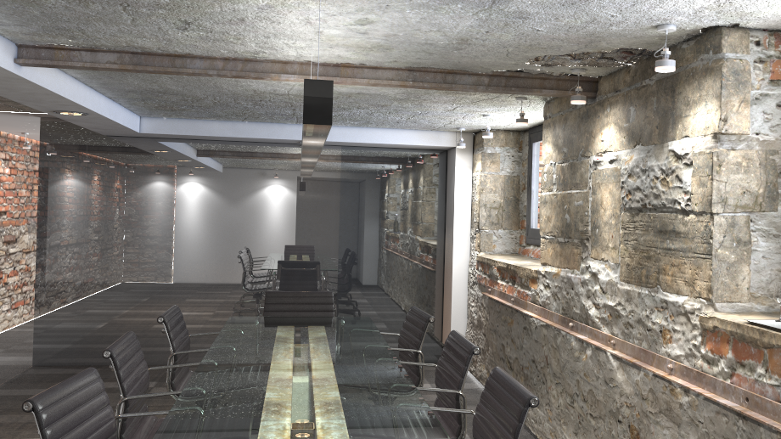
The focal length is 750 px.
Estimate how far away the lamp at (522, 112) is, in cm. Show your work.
Edge pixels: (521, 96), (521, 123)
Actual size ≈ 17.0 cm
Size in the image = 123 − 96 = 27 px
Depth = focal length × actual size / size in the image = 750 × 17.0 / 27 = 472.2 cm
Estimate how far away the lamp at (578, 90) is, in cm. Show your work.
Edge pixels: (578, 73), (578, 105)
Actual size ≈ 15.8 cm
Size in the image = 105 − 73 = 32 px
Depth = focal length × actual size / size in the image = 750 × 15.8 / 32 = 370.3 cm
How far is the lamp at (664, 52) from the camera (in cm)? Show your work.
Edge pixels: (665, 23), (664, 73)
Actual size ≈ 19.1 cm
Size in the image = √((665 − 664)² + (73 − 23)²) = 50 px
Depth = focal length × actual size / size in the image = 750 × 19.1 / 50 = 286.5 cm
